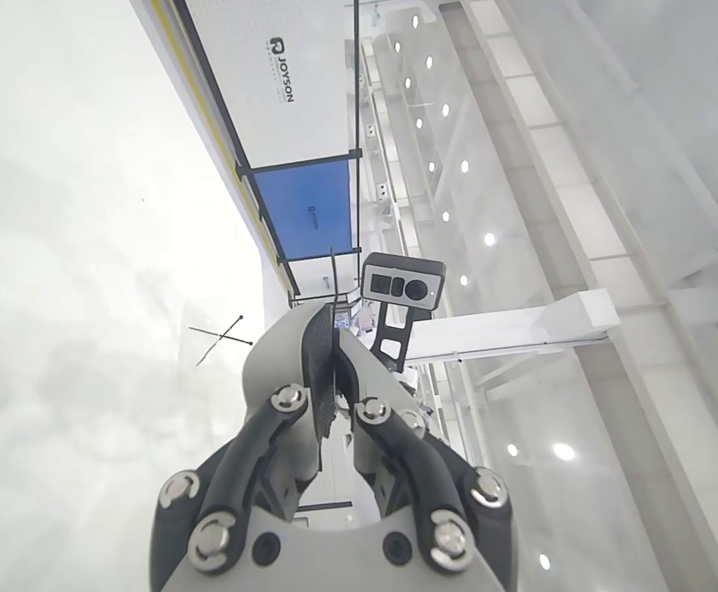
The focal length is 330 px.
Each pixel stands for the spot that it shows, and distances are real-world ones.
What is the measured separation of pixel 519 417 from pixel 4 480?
16.390 ft

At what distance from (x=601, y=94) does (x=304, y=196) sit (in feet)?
10.516

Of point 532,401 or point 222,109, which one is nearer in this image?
point 222,109

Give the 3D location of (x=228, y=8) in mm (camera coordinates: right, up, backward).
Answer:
(-759, 1641, -1883)

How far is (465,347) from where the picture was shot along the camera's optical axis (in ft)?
12.391

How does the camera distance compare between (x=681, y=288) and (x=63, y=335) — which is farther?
(x=681, y=288)

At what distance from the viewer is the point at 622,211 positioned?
3.349m

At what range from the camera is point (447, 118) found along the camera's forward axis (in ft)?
17.217

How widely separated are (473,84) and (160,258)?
5.708 metres

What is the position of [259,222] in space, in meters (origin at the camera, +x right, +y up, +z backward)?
(-1.025, 0.735, -3.172)

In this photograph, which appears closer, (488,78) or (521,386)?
(521,386)

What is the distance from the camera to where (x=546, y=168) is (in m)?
3.832

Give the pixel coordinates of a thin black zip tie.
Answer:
[333, 273]

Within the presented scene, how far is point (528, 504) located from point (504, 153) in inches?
182.17

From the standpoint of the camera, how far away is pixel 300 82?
2.239 m

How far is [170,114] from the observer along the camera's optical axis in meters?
0.406

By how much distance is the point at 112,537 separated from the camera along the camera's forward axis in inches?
7.57

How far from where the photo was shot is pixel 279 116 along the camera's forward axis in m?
2.400
